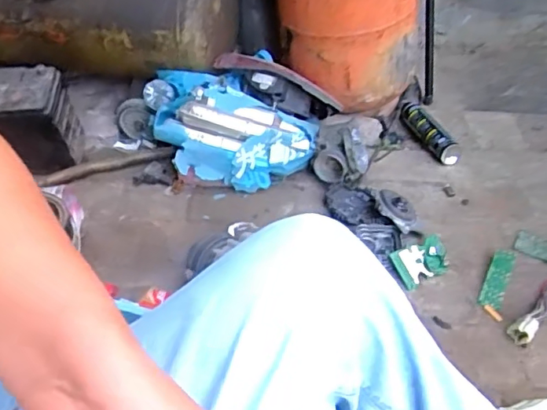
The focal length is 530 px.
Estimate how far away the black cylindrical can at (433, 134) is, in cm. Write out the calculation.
Endpoints: (403, 104), (457, 162)
True span ~ 17.7 cm
Span in pixels = sqrt((457 - 403)**2 + (162 - 104)**2) = 79 px
Depth = focal length * true span / span in pixels = 530 * 17.7 / 79 = 118.7 cm
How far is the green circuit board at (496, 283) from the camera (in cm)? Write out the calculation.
Endpoints: (506, 250), (488, 305)
True span ~ 9.9 cm
Span in pixels = sqrt((506 - 488)**2 + (305 - 250)**2) = 58 px
Depth = focal length * true span / span in pixels = 530 * 9.9 / 58 = 90.5 cm
